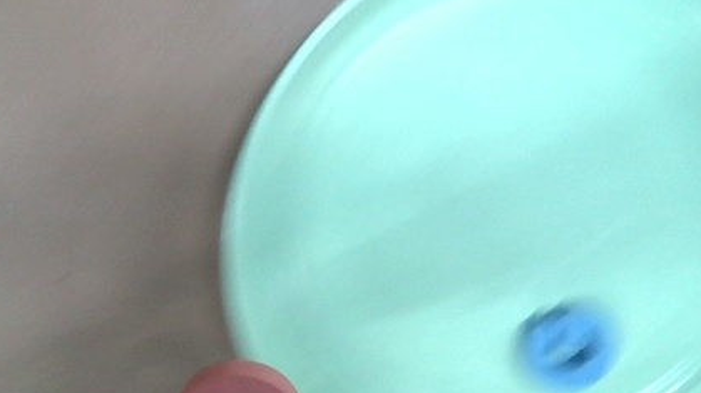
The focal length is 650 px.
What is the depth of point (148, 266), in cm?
22.6
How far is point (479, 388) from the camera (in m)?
0.230
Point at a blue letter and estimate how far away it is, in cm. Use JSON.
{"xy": [564, 347], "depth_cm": 22.3}
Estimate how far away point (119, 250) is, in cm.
22.5
